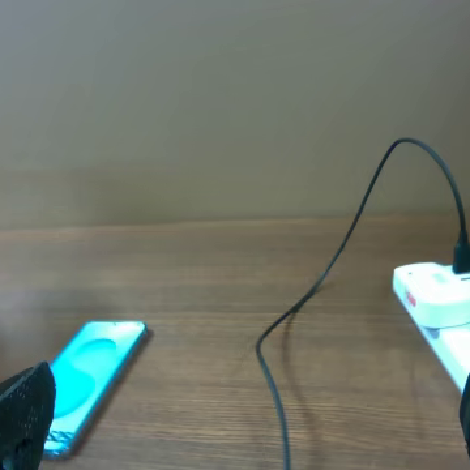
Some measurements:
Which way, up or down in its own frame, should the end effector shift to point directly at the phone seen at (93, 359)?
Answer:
Down
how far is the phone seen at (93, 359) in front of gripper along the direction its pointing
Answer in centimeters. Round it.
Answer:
Roughly 22 centimeters
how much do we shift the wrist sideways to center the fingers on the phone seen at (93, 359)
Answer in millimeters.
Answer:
149 millimeters to the left
